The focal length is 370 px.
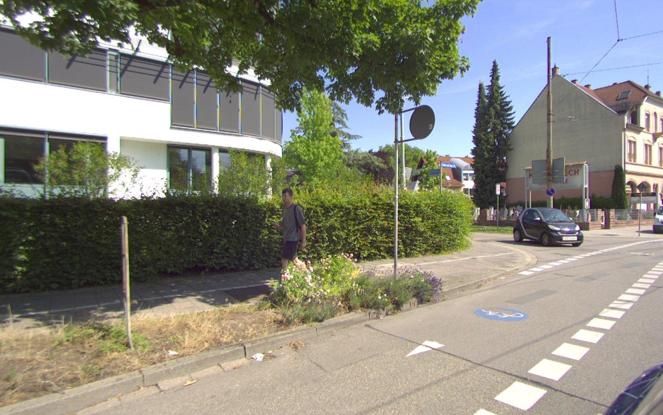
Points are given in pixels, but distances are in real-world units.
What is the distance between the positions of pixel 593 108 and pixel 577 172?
16.8m

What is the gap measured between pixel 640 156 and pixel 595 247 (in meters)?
32.8

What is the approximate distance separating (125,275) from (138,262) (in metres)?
0.35

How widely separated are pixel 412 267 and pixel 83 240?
694 centimetres

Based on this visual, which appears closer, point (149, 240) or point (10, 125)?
point (149, 240)

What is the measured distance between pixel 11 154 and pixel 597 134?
4673 centimetres

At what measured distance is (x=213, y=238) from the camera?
25.9ft

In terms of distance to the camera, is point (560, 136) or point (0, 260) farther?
point (560, 136)

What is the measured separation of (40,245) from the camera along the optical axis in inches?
248

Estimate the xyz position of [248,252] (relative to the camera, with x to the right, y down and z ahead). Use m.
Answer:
(-1.87, 0.99, 8.49)

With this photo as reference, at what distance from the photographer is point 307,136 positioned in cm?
2216

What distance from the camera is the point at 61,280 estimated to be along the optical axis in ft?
21.4

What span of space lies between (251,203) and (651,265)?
34.2 ft

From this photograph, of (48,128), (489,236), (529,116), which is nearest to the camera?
(48,128)

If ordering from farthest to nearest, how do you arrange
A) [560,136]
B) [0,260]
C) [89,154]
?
[560,136]
[89,154]
[0,260]

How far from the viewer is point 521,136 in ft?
148

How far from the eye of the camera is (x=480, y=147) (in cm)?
4634

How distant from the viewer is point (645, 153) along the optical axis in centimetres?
3841

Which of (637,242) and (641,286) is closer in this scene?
(641,286)

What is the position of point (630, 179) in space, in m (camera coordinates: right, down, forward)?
(29.24, -2.64, 36.55)

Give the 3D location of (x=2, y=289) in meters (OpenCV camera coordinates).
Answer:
(-5.39, 1.30, 6.16)

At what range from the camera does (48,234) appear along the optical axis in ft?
20.8

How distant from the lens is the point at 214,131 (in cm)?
1609
